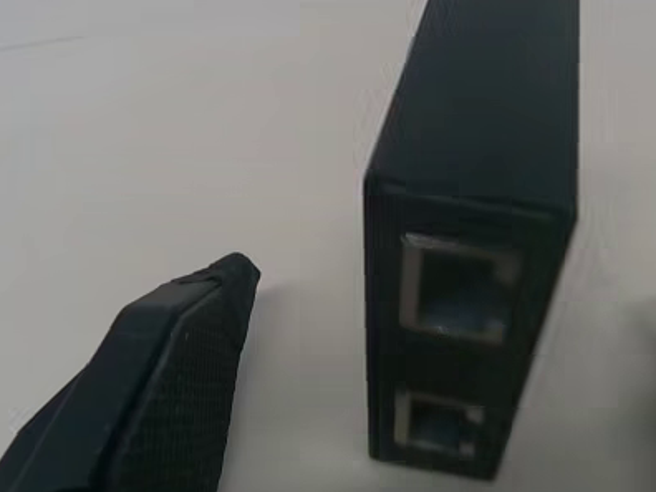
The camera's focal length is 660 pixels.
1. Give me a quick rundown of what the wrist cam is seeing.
A dark, rectangular box-shaped object is on the right, with two square openings on the end facing the camera. A black gripper finger with a textured pad comes in from the lower left. The background is light and mostly empty, and the image is a bit blurry.
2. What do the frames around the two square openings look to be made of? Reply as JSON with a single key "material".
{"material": "metal"}
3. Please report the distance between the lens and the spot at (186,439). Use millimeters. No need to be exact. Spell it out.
Seventy-four millimetres
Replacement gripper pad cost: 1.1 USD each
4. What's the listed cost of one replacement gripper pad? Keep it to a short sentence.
One replacement gripper pad costs 1.1 USD.
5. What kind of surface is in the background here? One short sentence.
It's a plain, pale, off-white surface.
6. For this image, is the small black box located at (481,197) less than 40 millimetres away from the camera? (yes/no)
No
